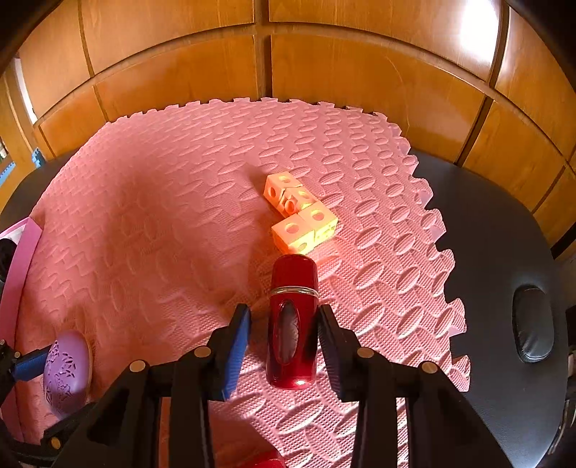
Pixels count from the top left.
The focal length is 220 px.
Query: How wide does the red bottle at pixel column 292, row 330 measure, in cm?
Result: about 2.4 centimeters
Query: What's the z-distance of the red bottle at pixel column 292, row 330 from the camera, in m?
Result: about 0.102 meters
